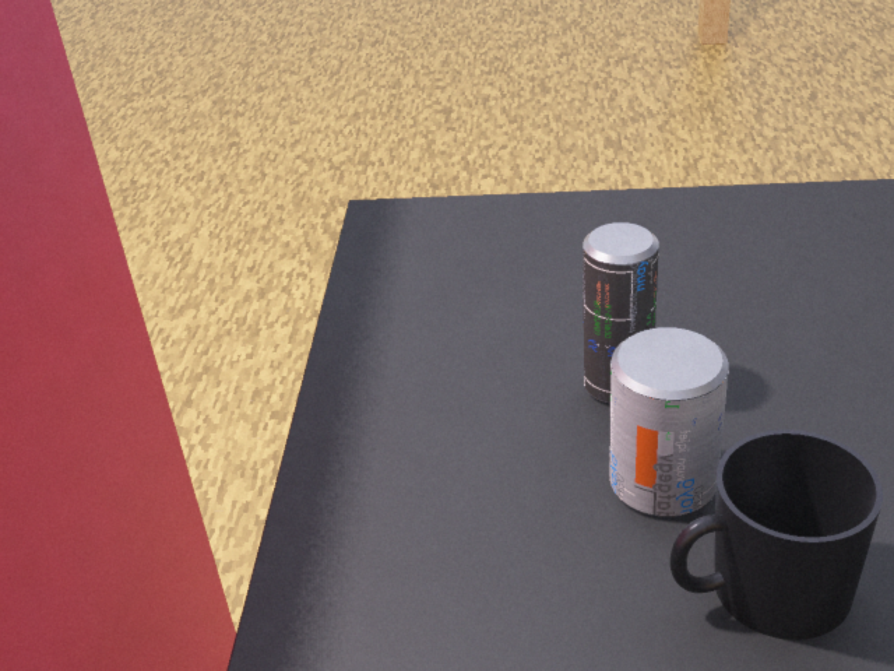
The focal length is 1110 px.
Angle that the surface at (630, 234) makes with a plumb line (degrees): 90°
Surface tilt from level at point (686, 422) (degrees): 90°
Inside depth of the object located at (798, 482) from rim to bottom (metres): 0.08 metres
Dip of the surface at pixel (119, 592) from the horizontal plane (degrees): 90°
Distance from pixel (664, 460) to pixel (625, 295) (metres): 0.13 metres
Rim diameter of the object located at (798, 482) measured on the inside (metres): 0.09 metres
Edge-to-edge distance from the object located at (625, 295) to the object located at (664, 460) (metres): 0.05 metres
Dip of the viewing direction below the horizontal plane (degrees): 36°
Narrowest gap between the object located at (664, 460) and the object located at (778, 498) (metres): 0.03 metres
